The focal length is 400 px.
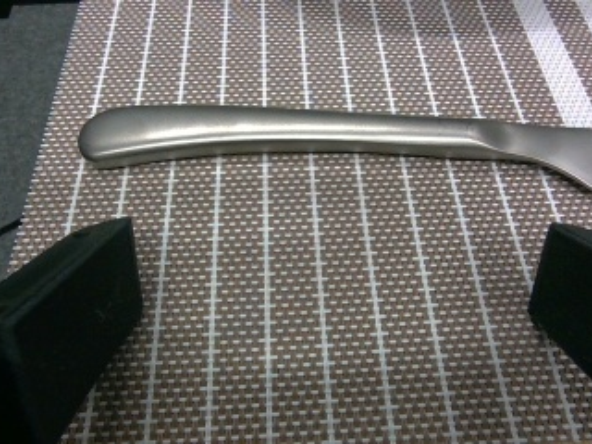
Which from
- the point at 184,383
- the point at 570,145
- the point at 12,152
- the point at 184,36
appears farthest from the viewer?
the point at 12,152

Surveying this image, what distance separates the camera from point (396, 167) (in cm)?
11.1

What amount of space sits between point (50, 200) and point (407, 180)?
95mm

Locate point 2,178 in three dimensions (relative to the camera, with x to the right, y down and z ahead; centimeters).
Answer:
(-51.5, -7.7, 69.8)

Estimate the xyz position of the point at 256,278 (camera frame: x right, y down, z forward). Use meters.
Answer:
(-0.010, 0.014, 0.097)

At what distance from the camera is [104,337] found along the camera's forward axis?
2.79 inches

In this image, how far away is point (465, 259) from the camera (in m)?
0.099

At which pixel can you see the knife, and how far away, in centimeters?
(387,147), 11.0 centimeters

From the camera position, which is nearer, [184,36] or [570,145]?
[570,145]

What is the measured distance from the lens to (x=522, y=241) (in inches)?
4.00

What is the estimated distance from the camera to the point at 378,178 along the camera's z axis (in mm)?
109

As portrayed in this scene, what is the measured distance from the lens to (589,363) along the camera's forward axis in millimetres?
72

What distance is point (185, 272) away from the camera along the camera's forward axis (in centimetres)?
9.7

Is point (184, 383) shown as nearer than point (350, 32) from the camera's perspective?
Yes

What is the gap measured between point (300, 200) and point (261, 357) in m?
0.041

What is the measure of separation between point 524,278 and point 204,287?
0.255 feet

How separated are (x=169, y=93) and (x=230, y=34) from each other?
3.1 cm

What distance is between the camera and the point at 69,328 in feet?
0.204
